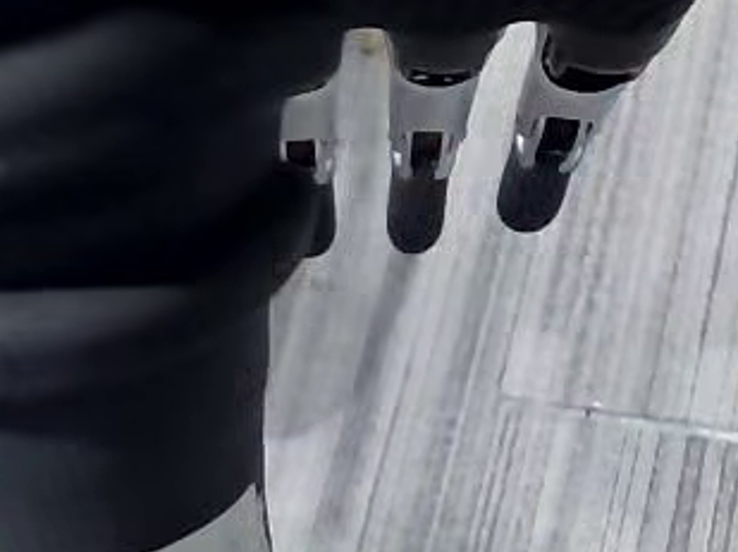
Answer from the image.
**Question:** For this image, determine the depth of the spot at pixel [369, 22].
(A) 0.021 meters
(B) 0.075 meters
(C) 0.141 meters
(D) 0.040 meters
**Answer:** (B) 0.075 meters

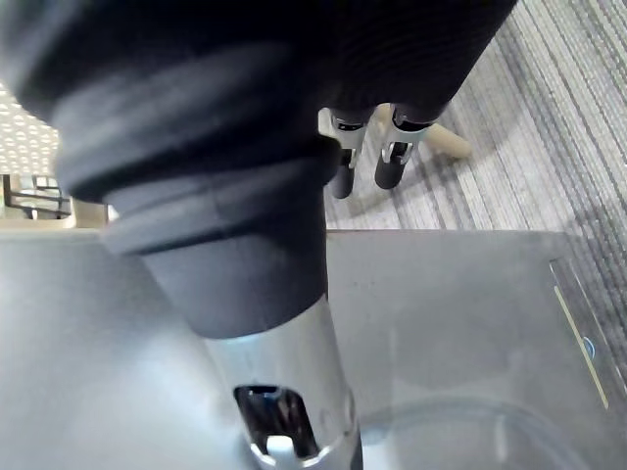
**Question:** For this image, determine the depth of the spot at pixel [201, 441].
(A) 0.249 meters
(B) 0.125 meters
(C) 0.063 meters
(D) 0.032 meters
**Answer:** (C) 0.063 meters

